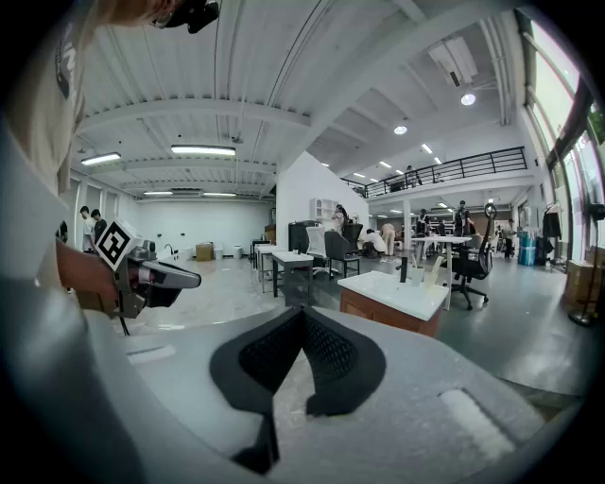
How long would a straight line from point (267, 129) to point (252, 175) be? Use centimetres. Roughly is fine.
223 cm
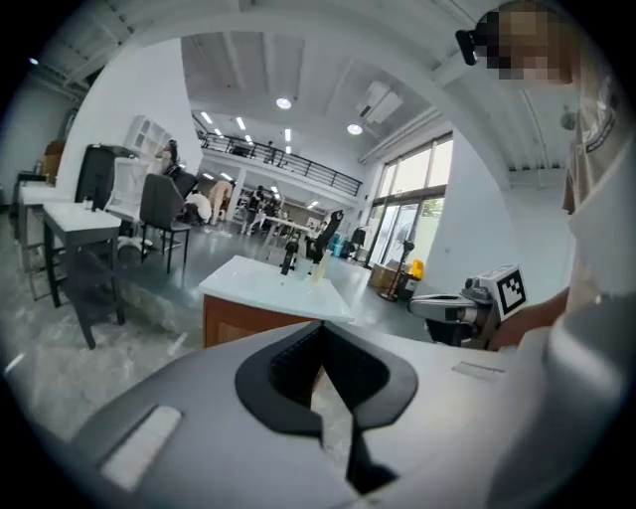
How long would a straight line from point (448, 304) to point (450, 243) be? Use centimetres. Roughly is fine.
292 cm
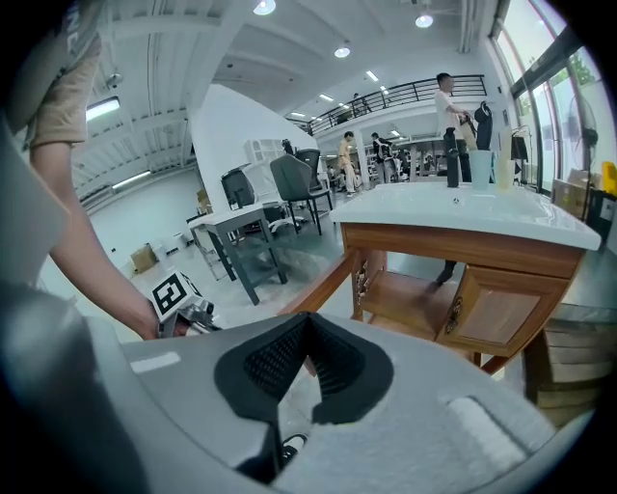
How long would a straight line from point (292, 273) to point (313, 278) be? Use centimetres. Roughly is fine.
27 cm
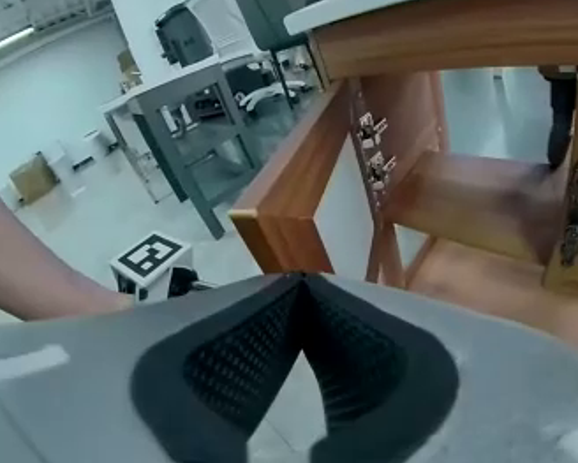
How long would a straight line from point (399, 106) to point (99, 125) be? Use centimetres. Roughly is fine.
562 cm
